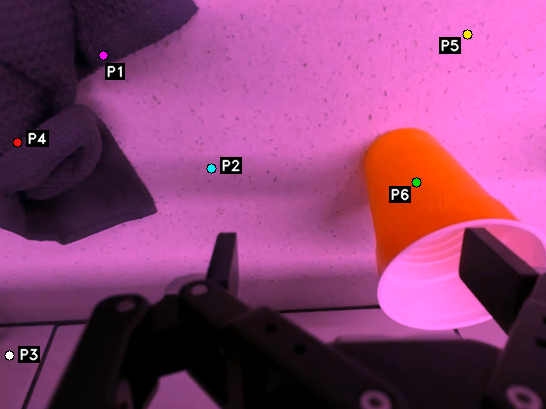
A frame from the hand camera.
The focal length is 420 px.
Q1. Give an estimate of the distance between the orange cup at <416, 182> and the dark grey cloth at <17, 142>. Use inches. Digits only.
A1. 8.5

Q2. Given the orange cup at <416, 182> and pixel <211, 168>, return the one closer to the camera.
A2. orange cup at <416, 182>

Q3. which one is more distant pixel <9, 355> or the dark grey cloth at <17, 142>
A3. pixel <9, 355>

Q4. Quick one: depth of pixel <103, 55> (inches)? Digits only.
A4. 9.2

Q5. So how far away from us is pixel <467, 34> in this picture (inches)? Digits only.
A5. 10.2

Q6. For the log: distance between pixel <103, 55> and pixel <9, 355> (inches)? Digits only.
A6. 12.9

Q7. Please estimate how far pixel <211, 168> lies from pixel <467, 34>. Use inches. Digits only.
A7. 7.6

